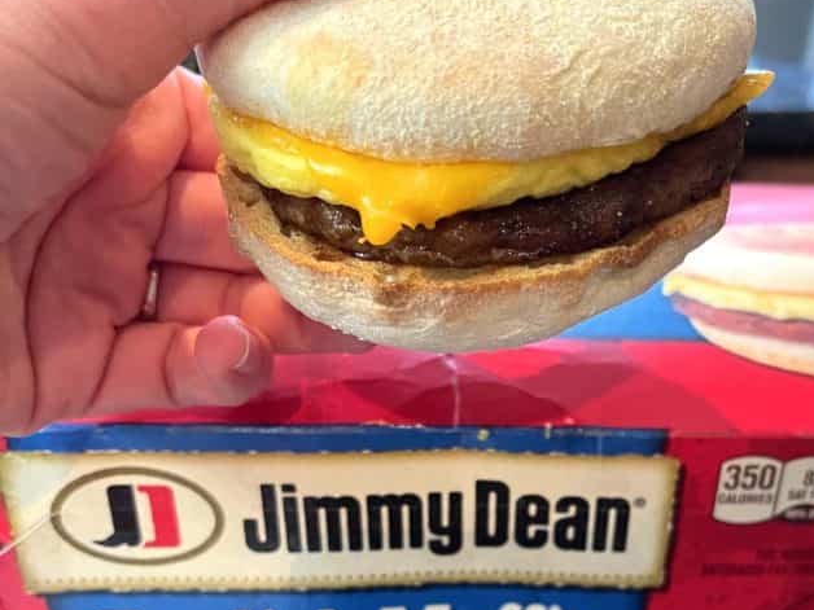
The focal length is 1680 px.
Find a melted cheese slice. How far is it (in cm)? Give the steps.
Position in the image: (438, 179)
Edge pixels: (243, 170), (767, 87)
Size in pixels = √((767 − 243)² + (170 − 87)²) = 531 px
Physical size ≈ 9.4 cm
Depth = focal length × physical size ÷ size in pixels = 1680 × 9.4 ÷ 531 = 29.7 cm
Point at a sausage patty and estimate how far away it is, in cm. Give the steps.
Position in the image: (538, 216)
Edge pixels: (287, 228), (735, 167)
Size in pixels = √((735 − 287)² + (228 − 167)²) = 452 px
Physical size ≈ 8.2 cm
Depth = focal length × physical size ÷ size in pixels = 1680 × 8.2 ÷ 452 = 30.5 cm
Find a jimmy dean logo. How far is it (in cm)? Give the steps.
Position in the image: (136, 516)
Edge pixels: (52, 510), (222, 522)
Size in pixels = √((222 − 52)² + (522 − 510)²) = 170 px
Physical size ≈ 3.5 cm
Depth = focal length × physical size ÷ size in pixels = 1680 × 3.5 ÷ 170 = 34.6 cm
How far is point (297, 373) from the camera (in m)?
0.354
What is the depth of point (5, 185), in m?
0.326
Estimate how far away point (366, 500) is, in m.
0.346
